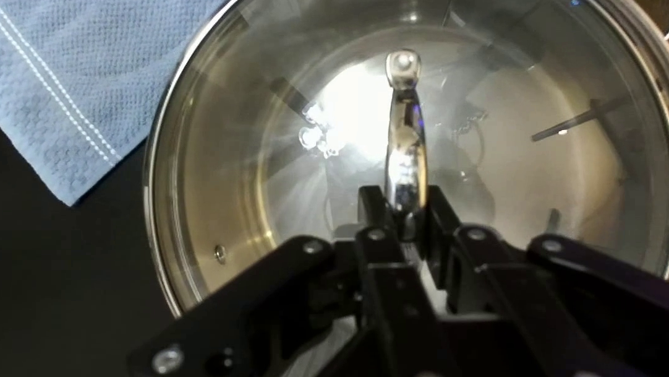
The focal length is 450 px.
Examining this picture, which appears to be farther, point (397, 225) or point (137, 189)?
point (137, 189)

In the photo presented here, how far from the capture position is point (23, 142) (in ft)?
1.191

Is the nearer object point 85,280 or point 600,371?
point 600,371

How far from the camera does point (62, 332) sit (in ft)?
1.203

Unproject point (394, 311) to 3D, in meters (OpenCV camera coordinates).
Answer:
(0.012, 0.024, 0.091)

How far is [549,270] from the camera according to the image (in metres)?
0.118

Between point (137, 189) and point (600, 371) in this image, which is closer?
point (600, 371)

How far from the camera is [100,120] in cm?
35.3

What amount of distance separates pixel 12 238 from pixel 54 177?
0.066 m

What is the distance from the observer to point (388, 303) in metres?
0.093

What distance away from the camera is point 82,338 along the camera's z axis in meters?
0.364

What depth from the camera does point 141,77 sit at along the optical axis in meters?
0.344

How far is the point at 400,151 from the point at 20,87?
1.147 ft

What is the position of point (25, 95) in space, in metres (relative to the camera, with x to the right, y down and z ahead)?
(-0.251, -0.076, 0.359)

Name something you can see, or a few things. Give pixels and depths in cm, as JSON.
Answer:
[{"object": "arched metal handle", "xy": [405, 138], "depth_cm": 16.1}]

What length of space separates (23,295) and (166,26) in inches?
9.87

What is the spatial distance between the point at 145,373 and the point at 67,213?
33.9 cm

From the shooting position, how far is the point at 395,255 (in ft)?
0.391
